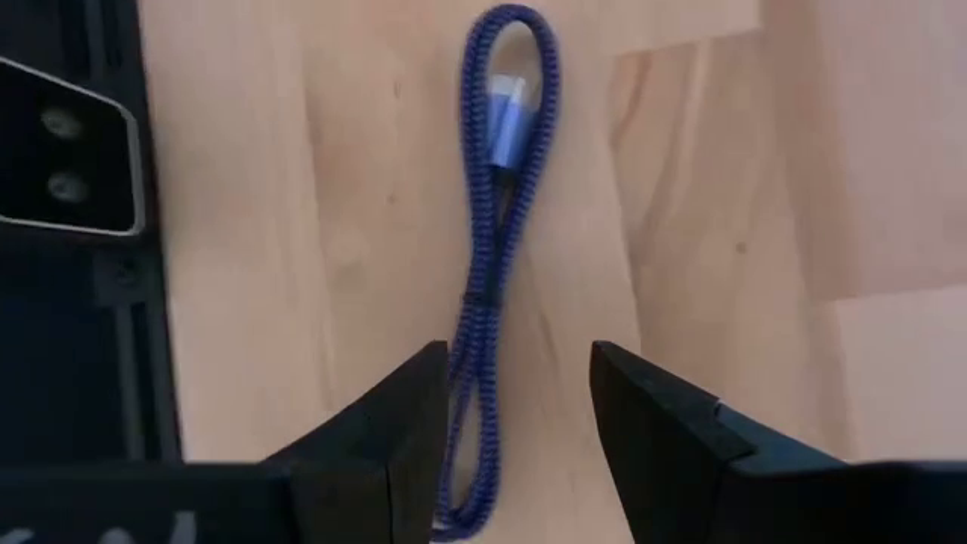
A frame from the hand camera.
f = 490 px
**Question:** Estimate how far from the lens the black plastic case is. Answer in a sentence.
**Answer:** Seen from the camera, the black plastic case lies at a depth of 16.3 cm.

